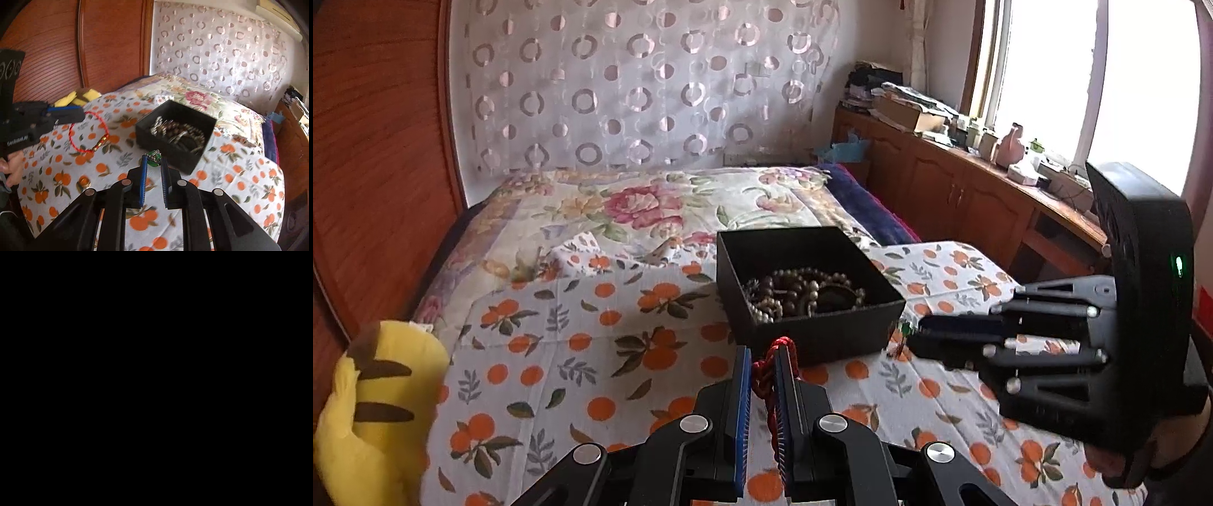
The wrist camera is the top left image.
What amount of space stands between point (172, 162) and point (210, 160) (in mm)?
87

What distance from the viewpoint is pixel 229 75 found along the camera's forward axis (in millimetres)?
1470

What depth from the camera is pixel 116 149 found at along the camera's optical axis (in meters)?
0.236

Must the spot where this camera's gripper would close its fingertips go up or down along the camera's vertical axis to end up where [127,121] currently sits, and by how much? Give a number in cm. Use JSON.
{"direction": "up", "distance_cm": 5.9}

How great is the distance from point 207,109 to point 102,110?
81.7cm

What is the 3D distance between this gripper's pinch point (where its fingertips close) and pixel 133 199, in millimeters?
64

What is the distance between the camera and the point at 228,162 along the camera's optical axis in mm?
219

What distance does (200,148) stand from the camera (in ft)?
0.684

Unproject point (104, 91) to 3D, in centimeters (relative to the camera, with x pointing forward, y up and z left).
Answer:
(95.5, 34.2, 44.2)

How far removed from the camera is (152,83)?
3.630 ft

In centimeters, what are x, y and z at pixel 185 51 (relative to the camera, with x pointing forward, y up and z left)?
(164.0, 133.5, -52.7)

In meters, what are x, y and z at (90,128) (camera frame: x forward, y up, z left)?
(0.278, 0.004, 0.163)

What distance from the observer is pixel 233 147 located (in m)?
0.250

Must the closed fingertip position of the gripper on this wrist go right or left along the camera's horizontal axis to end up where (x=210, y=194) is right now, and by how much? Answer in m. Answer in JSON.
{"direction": "right", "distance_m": 0.039}

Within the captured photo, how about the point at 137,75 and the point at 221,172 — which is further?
the point at 137,75

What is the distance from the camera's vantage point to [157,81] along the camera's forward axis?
115.3cm

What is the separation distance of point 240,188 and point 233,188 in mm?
19

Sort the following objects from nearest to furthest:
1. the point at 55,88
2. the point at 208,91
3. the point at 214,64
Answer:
1. the point at 55,88
2. the point at 208,91
3. the point at 214,64

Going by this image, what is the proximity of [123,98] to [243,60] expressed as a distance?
1905 millimetres

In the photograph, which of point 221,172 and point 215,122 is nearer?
point 221,172

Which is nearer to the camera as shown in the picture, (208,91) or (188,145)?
(188,145)

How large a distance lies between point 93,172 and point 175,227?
6.60 inches

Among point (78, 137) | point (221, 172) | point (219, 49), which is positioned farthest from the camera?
point (219, 49)

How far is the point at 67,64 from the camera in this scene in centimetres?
57.1

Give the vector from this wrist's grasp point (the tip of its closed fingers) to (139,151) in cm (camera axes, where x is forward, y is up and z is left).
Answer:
(10.7, -0.7, 3.1)

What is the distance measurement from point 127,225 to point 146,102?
341 mm

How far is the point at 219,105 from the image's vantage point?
969 mm
